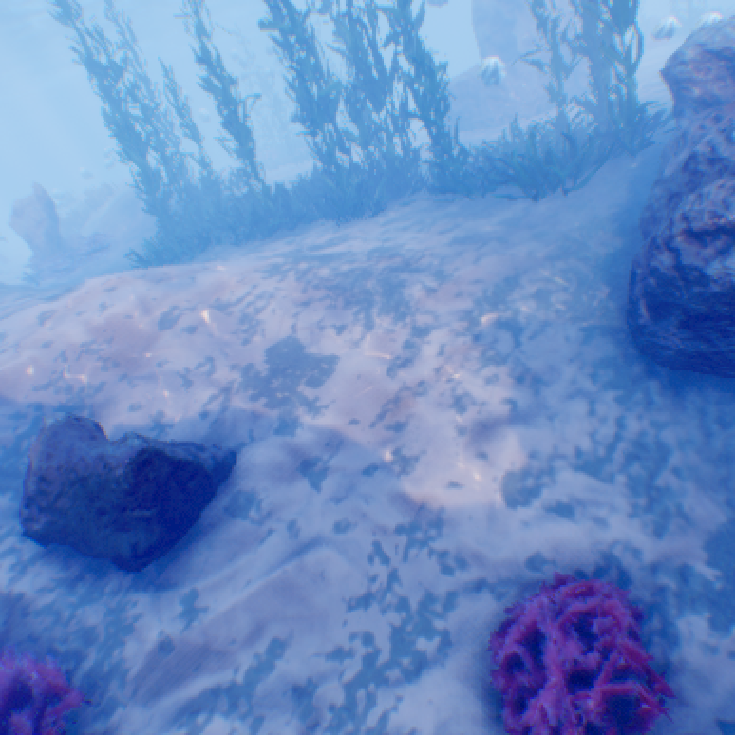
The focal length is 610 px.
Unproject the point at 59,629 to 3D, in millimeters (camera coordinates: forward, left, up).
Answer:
(6257, 3138, -2673)

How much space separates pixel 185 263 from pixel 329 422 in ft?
30.7

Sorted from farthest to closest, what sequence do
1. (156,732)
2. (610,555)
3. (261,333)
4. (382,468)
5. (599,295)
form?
(261,333)
(599,295)
(382,468)
(610,555)
(156,732)

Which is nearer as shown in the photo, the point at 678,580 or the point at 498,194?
the point at 678,580

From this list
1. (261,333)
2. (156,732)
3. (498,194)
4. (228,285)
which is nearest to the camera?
(156,732)

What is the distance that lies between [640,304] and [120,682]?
265 inches

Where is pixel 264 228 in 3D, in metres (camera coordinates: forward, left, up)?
(14.29, 2.40, 3.27)

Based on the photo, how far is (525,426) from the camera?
672 cm

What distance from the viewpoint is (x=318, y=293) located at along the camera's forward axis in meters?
9.15

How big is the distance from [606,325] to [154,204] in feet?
42.9

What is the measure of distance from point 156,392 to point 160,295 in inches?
74.7

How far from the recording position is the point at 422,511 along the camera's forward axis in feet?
20.5

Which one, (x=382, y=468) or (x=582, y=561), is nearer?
(x=582, y=561)

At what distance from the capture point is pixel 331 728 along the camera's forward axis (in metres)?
4.91

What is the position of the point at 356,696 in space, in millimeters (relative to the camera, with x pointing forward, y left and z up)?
(5067, 91, -2723)

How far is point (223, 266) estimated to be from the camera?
34.0ft

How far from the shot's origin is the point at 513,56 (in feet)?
72.6

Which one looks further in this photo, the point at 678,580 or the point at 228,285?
the point at 228,285

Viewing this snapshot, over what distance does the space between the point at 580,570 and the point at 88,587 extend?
5059mm

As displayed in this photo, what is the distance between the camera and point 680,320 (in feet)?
21.4

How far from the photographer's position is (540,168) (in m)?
9.99

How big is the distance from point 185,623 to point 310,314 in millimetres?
4439

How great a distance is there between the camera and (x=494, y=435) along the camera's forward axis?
22.0 feet
